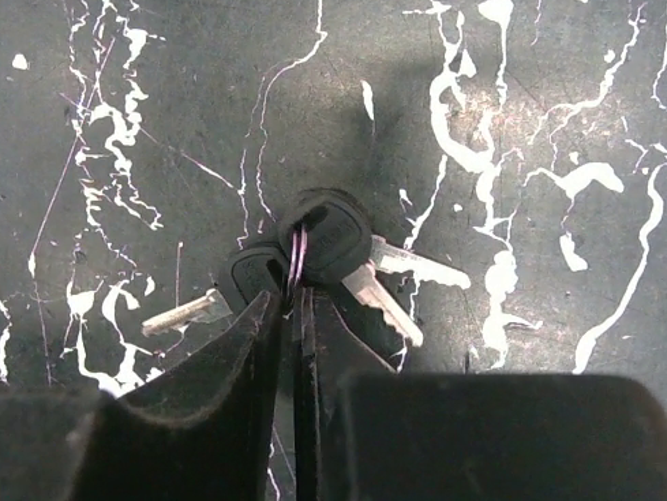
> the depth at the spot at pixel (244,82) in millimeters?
146
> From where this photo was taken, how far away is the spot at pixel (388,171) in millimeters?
148
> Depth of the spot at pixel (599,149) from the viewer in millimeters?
141
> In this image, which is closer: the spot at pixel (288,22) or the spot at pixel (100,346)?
spot at pixel (288,22)
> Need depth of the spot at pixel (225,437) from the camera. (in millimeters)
62
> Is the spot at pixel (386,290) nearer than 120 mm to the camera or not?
no
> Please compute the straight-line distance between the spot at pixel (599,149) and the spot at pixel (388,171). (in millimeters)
55
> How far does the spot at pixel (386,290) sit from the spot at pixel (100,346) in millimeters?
93
